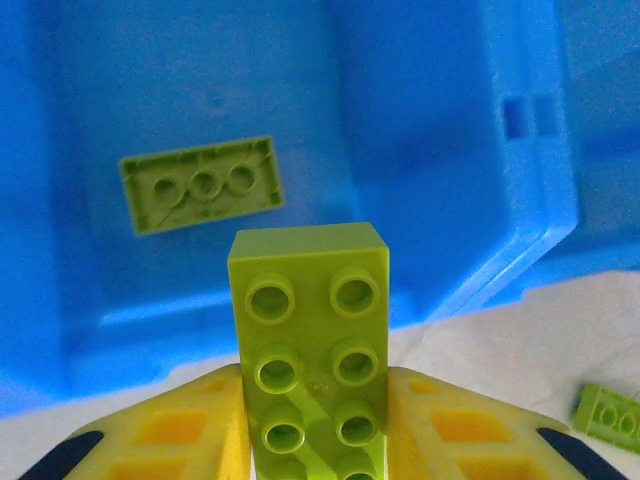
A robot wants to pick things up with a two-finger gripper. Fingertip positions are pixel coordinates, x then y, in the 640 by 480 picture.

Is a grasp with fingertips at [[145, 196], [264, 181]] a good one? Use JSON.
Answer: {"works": false, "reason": "too_narrow"}

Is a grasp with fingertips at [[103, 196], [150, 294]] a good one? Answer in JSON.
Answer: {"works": false, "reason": "slips"}

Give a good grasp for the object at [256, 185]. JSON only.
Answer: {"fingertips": [[194, 131], [219, 245]]}

